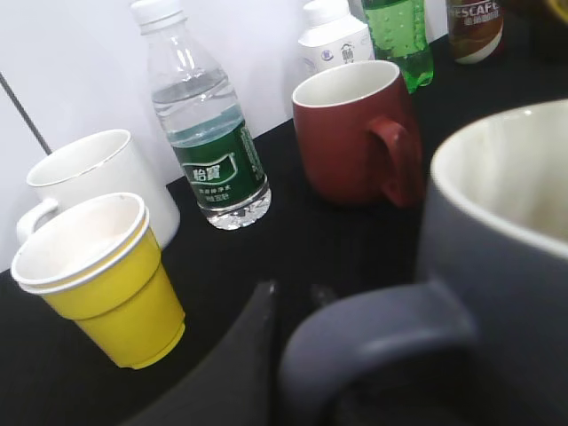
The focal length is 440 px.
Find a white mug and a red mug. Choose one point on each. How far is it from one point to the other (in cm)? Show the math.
White mug: pixel (98, 177), depth ≈ 30.1 cm
Red mug: pixel (359, 134), depth ≈ 27.7 cm
Difference across the image ≈ 17.8 cm
Depth difference = 30.1 − 27.7 = 2.4 cm
Distance = √(difference across the image² + depth difference²) = √(17.8² + 2.4²) = 18.0 cm
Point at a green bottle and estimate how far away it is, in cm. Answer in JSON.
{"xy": [399, 41], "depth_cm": 43.8}
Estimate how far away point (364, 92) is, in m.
0.33
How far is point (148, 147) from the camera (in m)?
0.42
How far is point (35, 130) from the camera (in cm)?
36.7
